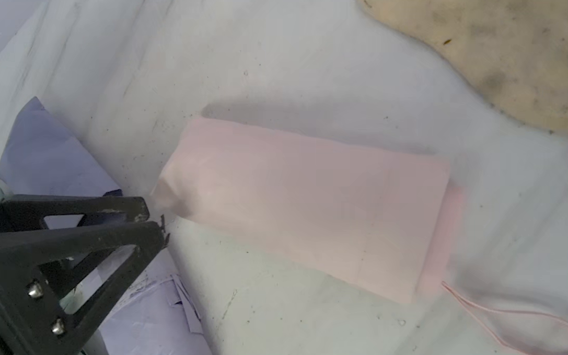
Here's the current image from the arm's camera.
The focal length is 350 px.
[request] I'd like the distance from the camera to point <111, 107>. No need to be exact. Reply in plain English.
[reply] 13 inches from the camera.
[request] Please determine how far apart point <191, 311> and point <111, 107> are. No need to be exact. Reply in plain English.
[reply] I get 8 inches.
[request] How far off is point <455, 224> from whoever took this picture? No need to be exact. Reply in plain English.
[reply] That's 8 inches.
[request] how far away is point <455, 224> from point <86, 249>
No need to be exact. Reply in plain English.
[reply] That's roughly 8 inches.
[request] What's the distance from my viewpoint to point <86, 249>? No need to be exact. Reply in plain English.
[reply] Close to 7 inches.
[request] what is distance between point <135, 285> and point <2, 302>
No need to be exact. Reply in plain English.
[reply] My estimate is 4 inches.
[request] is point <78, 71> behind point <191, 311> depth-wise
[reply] yes
